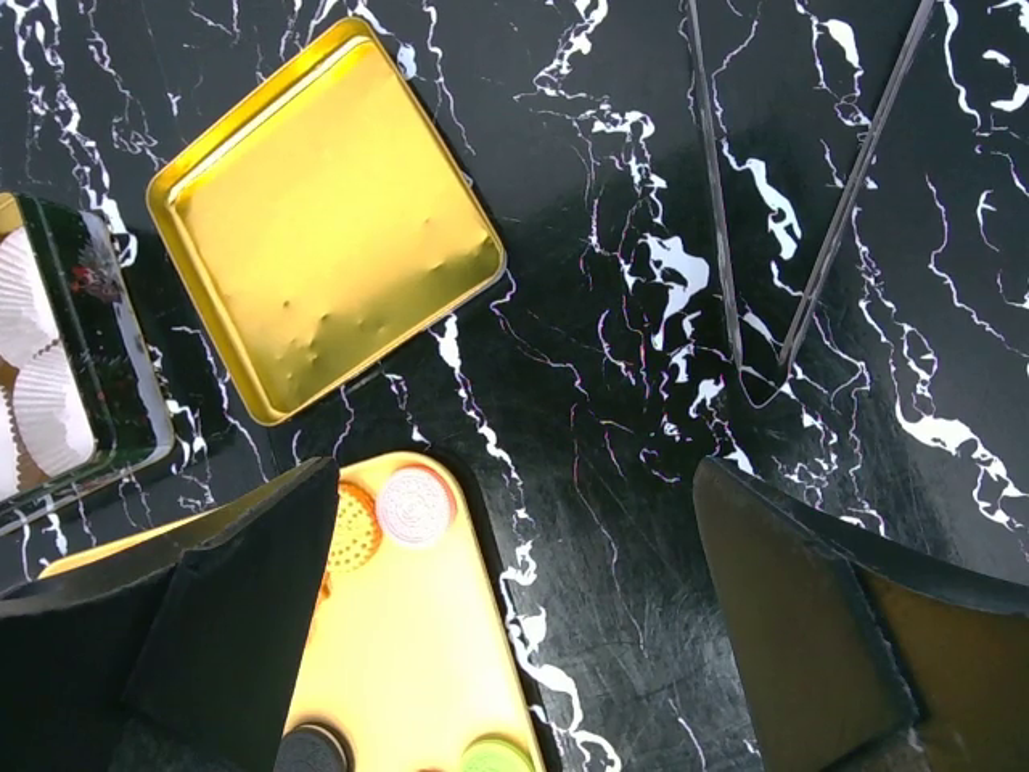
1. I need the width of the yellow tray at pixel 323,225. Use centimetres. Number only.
17.5
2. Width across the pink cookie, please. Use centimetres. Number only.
4.1
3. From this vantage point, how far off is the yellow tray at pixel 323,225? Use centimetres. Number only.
36.5
